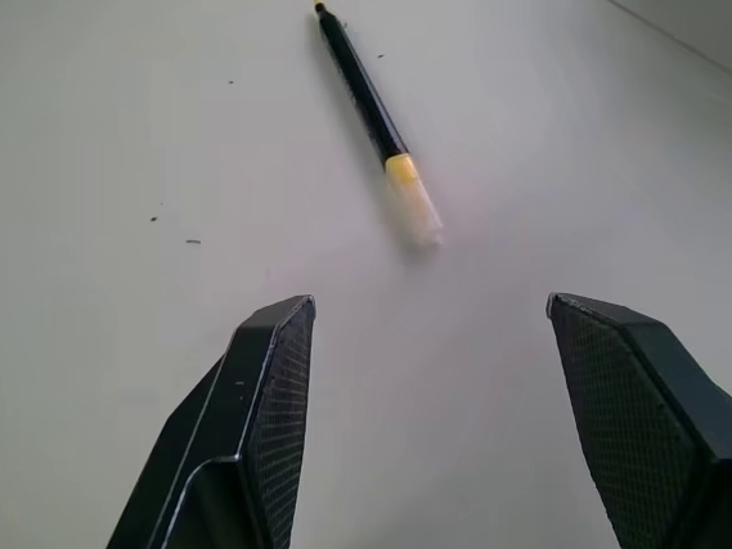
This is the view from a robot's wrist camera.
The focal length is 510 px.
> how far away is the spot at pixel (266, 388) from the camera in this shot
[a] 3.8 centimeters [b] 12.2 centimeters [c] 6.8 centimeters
c
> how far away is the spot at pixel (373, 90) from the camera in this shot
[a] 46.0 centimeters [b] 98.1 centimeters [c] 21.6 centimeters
c
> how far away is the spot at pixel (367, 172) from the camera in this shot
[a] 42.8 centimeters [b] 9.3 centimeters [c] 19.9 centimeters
c
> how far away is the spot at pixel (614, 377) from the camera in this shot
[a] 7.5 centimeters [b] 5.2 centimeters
a
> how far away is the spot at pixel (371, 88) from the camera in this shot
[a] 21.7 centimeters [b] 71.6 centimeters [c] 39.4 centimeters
a
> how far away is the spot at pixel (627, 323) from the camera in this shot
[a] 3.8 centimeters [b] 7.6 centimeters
b
